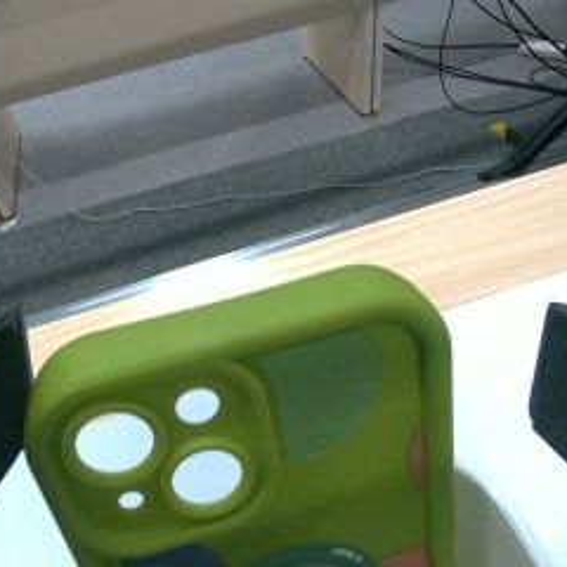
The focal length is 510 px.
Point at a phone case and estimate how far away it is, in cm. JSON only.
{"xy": [261, 426], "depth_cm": 8.6}
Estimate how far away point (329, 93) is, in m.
1.853
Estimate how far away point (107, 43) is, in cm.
135.8
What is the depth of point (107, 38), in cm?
134.9
